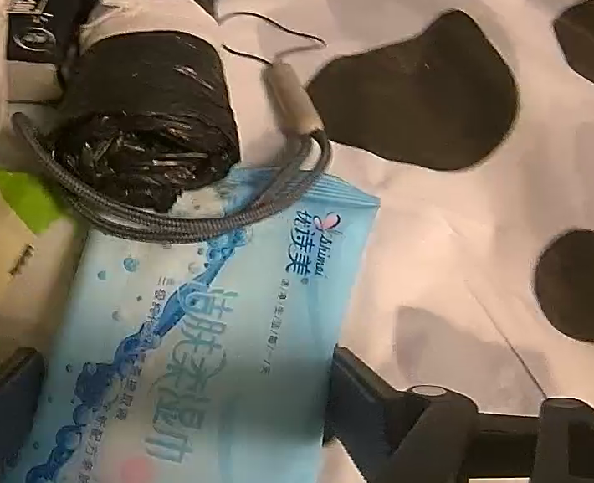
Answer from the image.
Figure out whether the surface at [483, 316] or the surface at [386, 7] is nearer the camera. The surface at [483, 316].
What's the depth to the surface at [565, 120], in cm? 20.8 centimeters.
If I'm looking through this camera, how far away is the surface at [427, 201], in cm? 19.2 centimeters.
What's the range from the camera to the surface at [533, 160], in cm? 20.1 centimeters.
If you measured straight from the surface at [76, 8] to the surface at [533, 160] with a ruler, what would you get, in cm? 15.8 centimeters.
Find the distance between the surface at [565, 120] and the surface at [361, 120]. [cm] 7.6 centimeters.
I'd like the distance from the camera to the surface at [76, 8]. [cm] 17.9 centimeters.
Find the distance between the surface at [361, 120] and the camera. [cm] 20.4 centimeters.
